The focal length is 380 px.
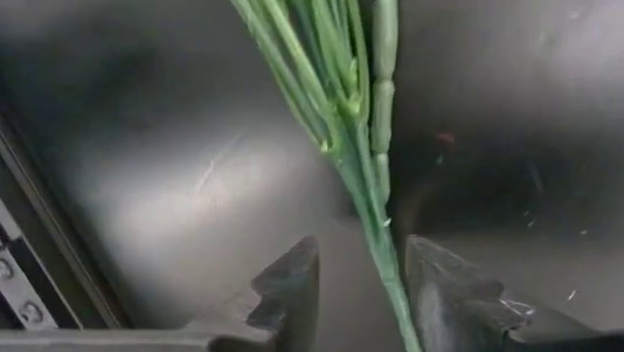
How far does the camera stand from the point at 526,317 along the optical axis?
0.059m

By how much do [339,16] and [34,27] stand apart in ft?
0.343

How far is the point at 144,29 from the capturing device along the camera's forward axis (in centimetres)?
11.8

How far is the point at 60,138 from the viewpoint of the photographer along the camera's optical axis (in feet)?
0.462

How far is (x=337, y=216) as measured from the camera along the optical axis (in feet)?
0.383

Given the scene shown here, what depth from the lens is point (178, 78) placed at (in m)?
0.119

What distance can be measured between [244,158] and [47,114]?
0.077 metres

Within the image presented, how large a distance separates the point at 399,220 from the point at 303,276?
0.148ft

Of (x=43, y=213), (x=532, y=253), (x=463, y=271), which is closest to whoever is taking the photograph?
(x=463, y=271)

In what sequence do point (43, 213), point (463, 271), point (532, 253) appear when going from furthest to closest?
point (43, 213) → point (532, 253) → point (463, 271)

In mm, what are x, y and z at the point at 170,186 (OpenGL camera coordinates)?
(-49, -4, -133)

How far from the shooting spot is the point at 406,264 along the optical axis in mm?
106

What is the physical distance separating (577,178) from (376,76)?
0.058m

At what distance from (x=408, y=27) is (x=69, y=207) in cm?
13.9

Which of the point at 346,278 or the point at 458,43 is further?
the point at 346,278

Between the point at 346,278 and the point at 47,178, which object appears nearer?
the point at 346,278

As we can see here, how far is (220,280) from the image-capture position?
13.9 centimetres

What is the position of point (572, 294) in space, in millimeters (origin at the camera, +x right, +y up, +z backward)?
(74, -34, -103)

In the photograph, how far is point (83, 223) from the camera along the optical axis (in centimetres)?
15.0

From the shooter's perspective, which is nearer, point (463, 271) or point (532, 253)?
point (463, 271)

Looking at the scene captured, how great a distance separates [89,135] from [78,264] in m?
0.053

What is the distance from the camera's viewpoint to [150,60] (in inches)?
4.74

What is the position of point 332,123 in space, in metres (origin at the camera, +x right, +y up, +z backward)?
(0.006, 0.014, -0.101)
